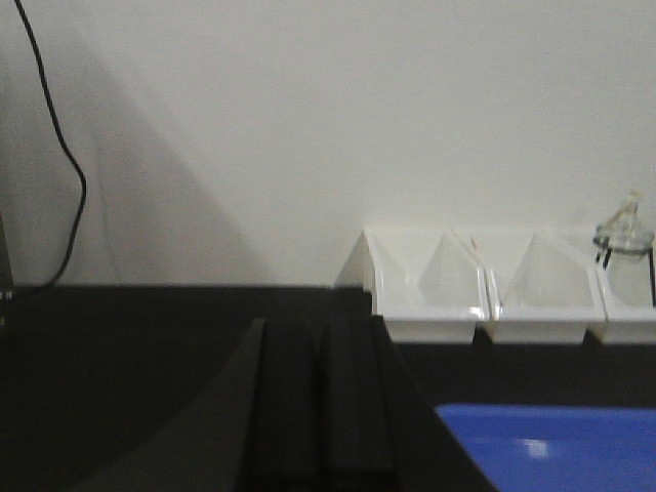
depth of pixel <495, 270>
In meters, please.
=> Approximately 0.916 m
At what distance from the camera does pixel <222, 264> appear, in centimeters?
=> Approximately 93.5 cm
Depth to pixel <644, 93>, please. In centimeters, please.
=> Approximately 84.4 cm
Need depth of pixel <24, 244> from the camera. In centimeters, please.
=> Approximately 91.8 cm
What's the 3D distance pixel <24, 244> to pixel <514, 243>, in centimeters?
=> Approximately 88.1 cm
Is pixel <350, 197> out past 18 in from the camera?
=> Yes
